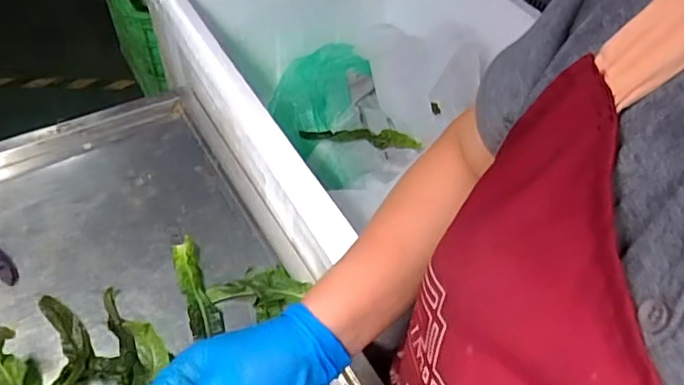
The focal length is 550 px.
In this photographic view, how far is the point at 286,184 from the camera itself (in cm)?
52.2

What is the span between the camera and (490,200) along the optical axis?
11.40 inches

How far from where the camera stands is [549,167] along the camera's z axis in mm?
255

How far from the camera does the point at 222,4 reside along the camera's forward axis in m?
0.837

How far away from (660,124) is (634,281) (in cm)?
6.0

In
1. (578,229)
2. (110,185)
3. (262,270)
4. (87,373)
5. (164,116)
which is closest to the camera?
(578,229)

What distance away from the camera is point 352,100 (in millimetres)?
818

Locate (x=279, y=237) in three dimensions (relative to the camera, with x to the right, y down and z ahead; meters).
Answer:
(-0.065, 0.047, 0.572)

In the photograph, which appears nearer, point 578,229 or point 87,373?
point 578,229

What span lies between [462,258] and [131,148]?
493 millimetres

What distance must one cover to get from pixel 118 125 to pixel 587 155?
58.3 cm

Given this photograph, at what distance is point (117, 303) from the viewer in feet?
1.741

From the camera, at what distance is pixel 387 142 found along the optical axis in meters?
0.770

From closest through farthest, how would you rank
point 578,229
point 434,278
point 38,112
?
point 578,229, point 434,278, point 38,112

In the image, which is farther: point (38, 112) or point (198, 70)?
point (38, 112)

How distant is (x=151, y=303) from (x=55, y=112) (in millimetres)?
1746

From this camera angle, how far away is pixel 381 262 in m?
0.375

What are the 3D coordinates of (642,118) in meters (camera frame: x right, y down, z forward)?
(0.119, -0.029, 0.218)

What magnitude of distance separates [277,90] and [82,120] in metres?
0.366

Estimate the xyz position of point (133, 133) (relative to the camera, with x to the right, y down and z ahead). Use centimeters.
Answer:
(-25.6, -7.2, 67.8)

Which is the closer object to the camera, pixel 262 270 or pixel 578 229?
pixel 578 229

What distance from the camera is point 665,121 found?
0.206 metres
